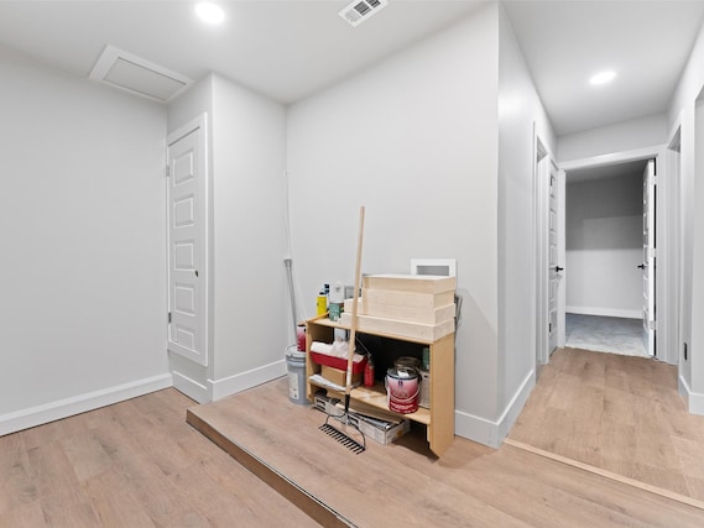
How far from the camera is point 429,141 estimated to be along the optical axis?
212 cm

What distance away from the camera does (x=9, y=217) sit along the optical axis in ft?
7.13

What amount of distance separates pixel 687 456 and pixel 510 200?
1612mm

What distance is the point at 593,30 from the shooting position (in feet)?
7.12

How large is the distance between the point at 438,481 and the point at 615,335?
14.0 feet

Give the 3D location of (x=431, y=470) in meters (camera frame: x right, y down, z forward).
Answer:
(0.39, 1.01, 1.67)

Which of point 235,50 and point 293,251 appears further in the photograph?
point 293,251

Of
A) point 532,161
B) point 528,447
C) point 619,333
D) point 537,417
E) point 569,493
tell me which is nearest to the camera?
point 569,493

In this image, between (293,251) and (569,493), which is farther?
(293,251)

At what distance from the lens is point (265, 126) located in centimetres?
288

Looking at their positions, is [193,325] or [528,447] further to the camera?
[193,325]

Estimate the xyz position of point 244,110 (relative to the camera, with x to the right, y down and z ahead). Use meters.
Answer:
(-0.87, -1.23, 2.71)

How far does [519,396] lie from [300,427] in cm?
145

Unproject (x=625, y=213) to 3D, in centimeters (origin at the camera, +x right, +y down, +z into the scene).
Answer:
(477, -89, 600)

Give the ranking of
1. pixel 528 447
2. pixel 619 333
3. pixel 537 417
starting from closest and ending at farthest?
pixel 528 447, pixel 537 417, pixel 619 333

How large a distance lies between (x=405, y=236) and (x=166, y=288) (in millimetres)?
2121

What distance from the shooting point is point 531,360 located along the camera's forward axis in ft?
8.82

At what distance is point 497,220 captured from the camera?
1881mm

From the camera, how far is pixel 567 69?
2625mm

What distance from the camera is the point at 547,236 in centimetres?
334

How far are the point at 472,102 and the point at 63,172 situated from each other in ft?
9.20

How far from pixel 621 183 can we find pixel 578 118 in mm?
3510

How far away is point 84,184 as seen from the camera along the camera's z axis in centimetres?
249
